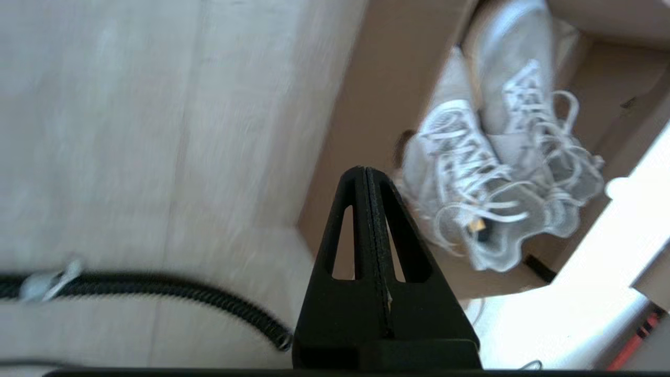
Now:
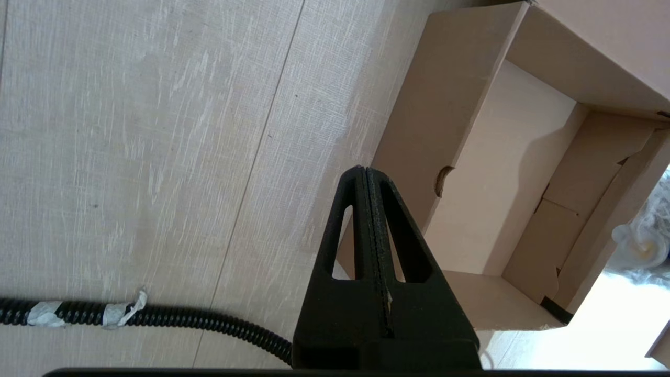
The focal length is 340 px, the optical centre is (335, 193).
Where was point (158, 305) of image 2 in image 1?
[98, 271]
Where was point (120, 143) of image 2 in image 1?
out of view
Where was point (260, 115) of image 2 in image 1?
[189, 33]
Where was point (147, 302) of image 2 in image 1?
[84, 269]
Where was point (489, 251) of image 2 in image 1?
hidden
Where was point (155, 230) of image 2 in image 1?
[73, 187]
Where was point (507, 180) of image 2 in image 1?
hidden
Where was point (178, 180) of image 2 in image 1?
[91, 123]
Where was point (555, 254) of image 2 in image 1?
hidden
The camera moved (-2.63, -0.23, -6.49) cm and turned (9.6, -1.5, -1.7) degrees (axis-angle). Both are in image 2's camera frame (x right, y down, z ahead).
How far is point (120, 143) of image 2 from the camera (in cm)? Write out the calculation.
In image 1: out of view, so can't triangulate
Depth by eye ≈ 31.0 cm
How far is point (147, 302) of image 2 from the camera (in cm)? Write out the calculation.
In image 1: (84, 269)
Lens distortion: small
Without the rotation = (84, 269) rotated by (-9.6, 1.5, 1.7) degrees = (82, 322)
Disparity in x = 82 - 147 = -65 px
Pixels from centre = 82 - 335 = -253 px
Depth = (focal length × move right - pixels from centre × move ahead) / disparity = (340 × (-2.63) - (-253) × (-6.49)) / (-65) = (-894.2 - 1641.97) / (-65) = -2536.17 / (-65) = 39.0 cm
